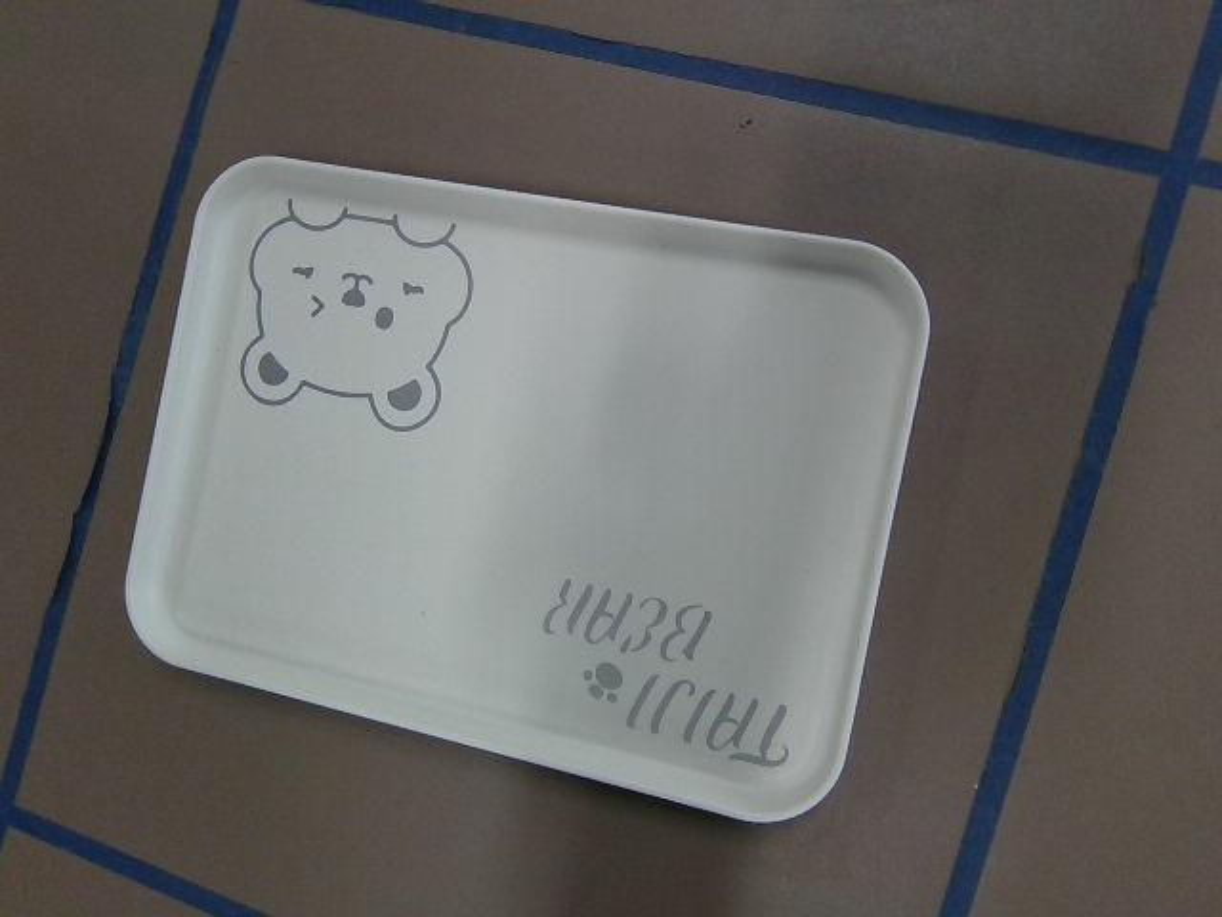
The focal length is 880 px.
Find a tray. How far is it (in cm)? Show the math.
Location: (524, 476)
Edge pixels: (161, 406), (885, 546)
Size in pixels = √((885 − 161)² + (546 − 406)²) = 737 px
Actual size ≈ 30.9 cm
Depth = focal length × actual size / size in pixels = 880 × 30.9 / 737 = 36.9 cm
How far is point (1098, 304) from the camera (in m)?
0.326
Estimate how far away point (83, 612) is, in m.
0.401
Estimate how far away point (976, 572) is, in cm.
33.1
